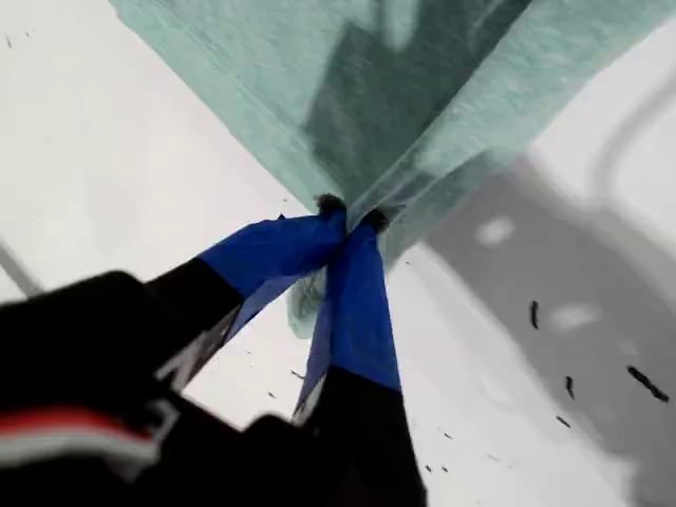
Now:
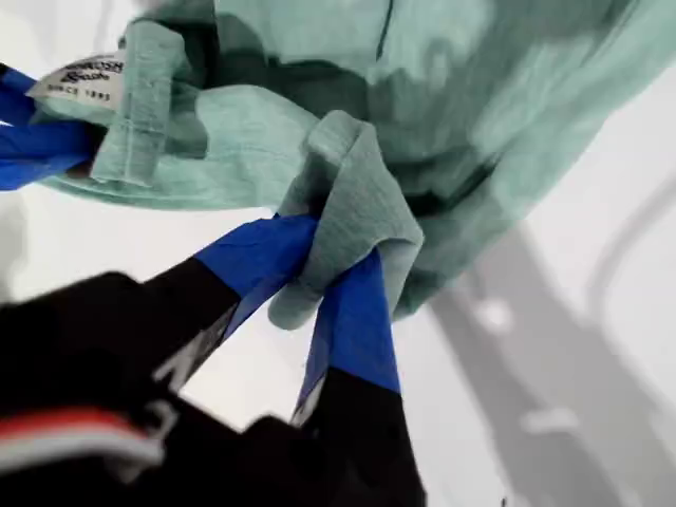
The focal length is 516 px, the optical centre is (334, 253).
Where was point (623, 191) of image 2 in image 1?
out of view
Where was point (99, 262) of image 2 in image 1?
[38, 127]
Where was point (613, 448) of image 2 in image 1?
out of view
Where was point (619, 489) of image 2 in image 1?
out of view
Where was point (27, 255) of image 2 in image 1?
out of view
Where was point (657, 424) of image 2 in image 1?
out of view
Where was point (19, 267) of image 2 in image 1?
out of view
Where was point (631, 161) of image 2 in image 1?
out of view
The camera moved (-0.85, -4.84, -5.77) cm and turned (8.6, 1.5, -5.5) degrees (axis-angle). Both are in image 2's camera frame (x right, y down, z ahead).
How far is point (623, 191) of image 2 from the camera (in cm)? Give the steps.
Same point in image 1: out of view, so can't triangulate
Estimated depth ≈ 17.1 cm
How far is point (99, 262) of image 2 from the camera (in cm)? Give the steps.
Same point in image 1: (38, 127)
Lens distortion: small
With the camera's turn undone = (38, 127) rotated by (-8.6, -1.5, 5.5) degrees = (38, 178)
Disparity in y = 178 - 262 = -84 px
Pixels from centre = 178 - 253 = -75 px
Depth = (focal length × move down - pixels from centre × move ahead) / disparity = (516 × (-4.84) - (-75) × (-5.77)) / (-84) = (-2497.44 - 432.75) / (-84) = -2930.19 / (-84) = 34.9 cm
